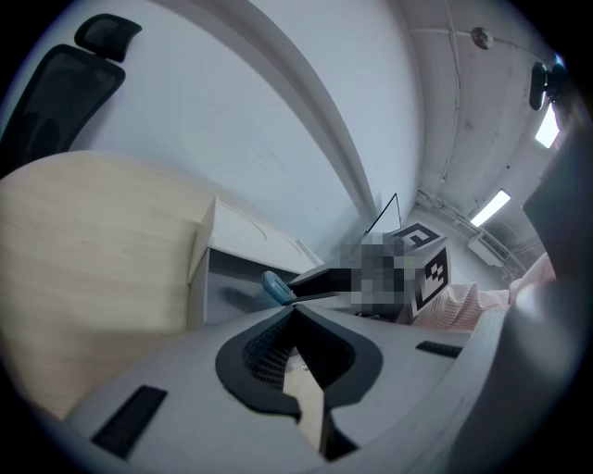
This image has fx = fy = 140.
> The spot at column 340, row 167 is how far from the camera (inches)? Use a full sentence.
Looking through the camera, the spot at column 340, row 167 is about 42.4 inches away.
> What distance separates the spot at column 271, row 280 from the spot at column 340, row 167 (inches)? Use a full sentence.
In the real scene, the spot at column 271, row 280 and the spot at column 340, row 167 are separated by 46.6 inches, point to point.
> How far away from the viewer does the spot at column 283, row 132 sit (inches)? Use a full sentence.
The distance from the camera to the spot at column 283, row 132 is 27.2 inches.
